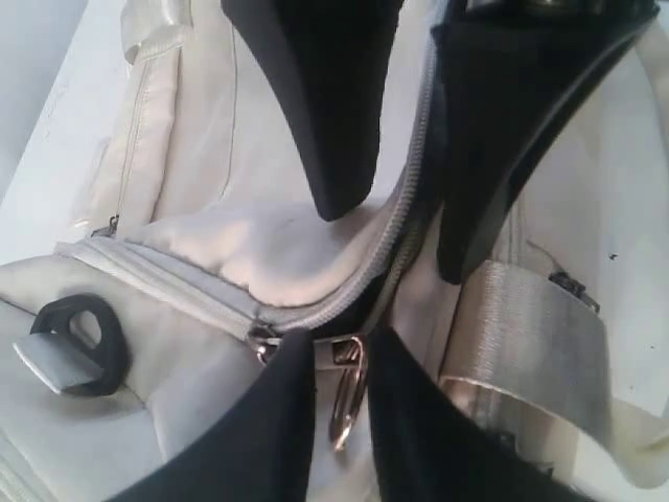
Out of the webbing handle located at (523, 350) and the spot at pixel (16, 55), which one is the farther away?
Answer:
The spot at pixel (16, 55).
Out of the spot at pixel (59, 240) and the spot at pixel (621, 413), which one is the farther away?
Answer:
The spot at pixel (59, 240).
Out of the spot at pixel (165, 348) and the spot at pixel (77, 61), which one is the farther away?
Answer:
The spot at pixel (77, 61).
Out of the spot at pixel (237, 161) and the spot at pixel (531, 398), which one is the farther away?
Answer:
The spot at pixel (237, 161).
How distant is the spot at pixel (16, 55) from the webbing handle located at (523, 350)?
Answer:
Roughly 77.4 cm.
